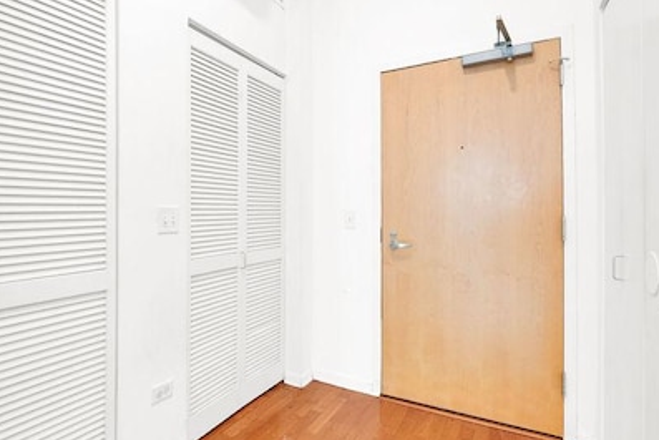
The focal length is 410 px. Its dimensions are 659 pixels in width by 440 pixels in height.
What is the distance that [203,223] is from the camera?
2.06 meters

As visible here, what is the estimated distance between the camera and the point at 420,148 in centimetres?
262

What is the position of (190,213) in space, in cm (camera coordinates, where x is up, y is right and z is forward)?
(3, -71, 195)

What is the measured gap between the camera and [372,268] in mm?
2752

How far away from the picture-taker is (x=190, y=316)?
1971mm

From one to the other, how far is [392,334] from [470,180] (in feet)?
3.51

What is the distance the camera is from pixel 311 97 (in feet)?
9.65

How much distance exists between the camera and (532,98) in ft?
7.80

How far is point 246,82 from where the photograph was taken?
239 cm

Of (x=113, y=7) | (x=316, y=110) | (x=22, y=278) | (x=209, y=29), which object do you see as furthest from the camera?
(x=316, y=110)

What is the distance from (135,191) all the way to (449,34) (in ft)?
6.70

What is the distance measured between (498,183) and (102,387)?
224 cm

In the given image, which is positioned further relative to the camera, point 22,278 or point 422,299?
point 422,299

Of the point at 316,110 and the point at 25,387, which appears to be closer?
the point at 25,387

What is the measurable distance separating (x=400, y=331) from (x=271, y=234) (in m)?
1.03

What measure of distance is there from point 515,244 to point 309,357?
152cm

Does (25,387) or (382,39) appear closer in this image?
(25,387)

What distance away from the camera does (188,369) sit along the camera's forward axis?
1.95 metres

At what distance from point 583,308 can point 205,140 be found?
2127 mm

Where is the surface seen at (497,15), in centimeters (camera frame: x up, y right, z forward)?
(115, 92, 246)

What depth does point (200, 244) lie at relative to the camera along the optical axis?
2.05 metres

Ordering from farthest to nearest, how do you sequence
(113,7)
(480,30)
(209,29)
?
(480,30) → (209,29) → (113,7)

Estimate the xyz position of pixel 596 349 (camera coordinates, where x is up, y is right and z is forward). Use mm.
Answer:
(-644, 1298, 2250)
